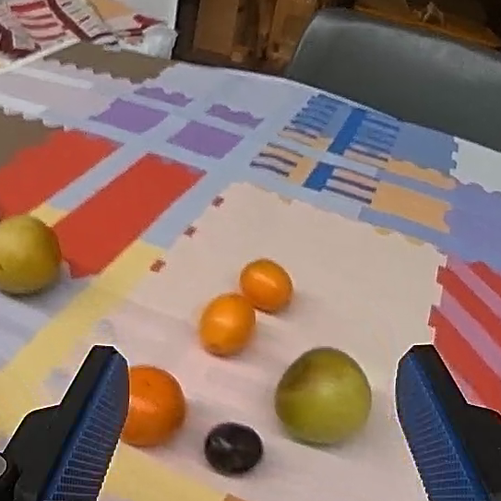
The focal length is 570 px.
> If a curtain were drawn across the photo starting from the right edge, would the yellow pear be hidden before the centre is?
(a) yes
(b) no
(b) no
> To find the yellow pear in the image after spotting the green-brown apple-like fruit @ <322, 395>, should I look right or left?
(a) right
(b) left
(b) left
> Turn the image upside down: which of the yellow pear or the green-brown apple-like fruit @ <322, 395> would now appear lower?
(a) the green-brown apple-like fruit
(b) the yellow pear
(b) the yellow pear
